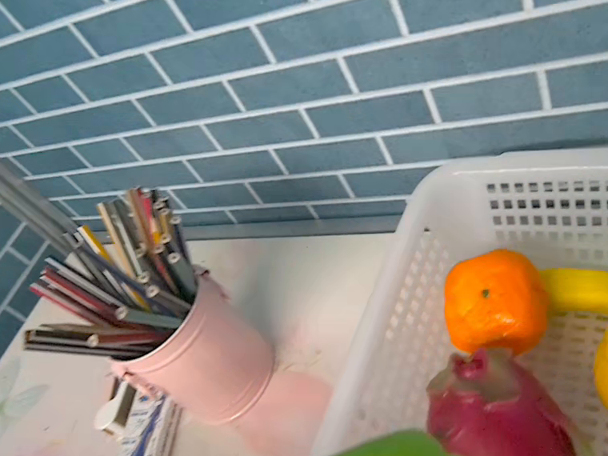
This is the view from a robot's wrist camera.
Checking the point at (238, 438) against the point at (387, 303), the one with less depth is the point at (387, 303).
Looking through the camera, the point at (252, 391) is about 49 cm away.
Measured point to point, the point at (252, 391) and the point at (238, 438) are 4 cm apart.
